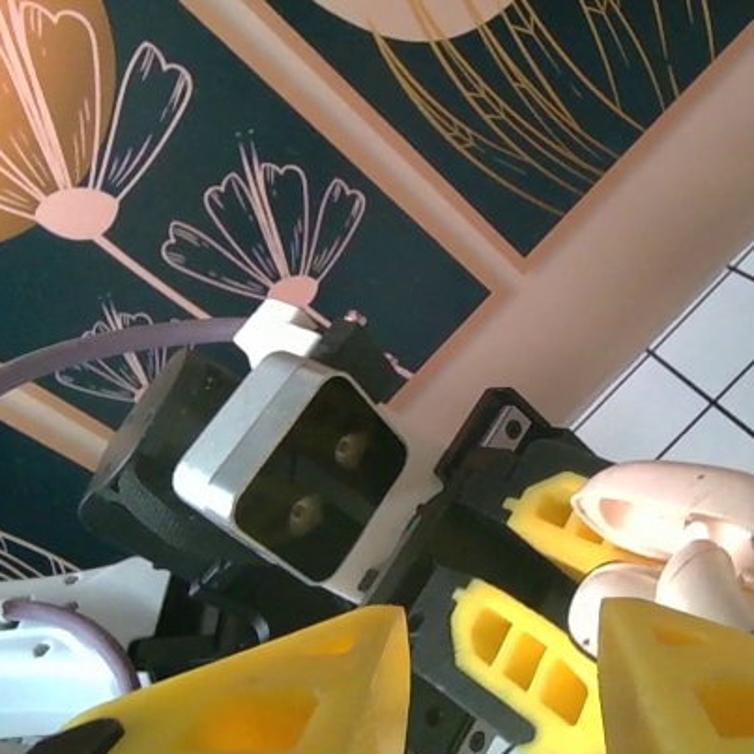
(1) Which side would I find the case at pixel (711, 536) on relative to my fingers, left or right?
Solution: Right.
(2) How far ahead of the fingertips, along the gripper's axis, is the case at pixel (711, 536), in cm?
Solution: Approx. 4.5 centimeters.
